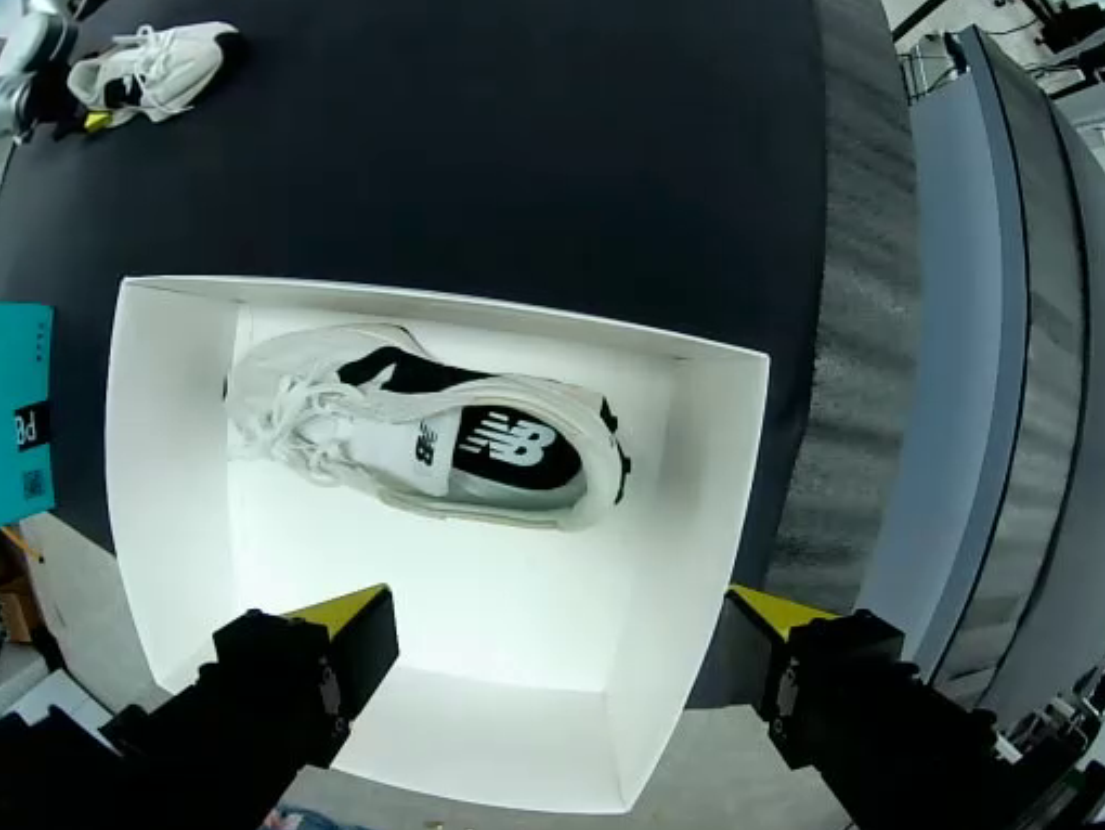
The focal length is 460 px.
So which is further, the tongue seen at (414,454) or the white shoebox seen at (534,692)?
The white shoebox.
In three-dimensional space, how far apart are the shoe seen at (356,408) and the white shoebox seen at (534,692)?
28.3 cm.
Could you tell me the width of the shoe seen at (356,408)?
8.7 cm.
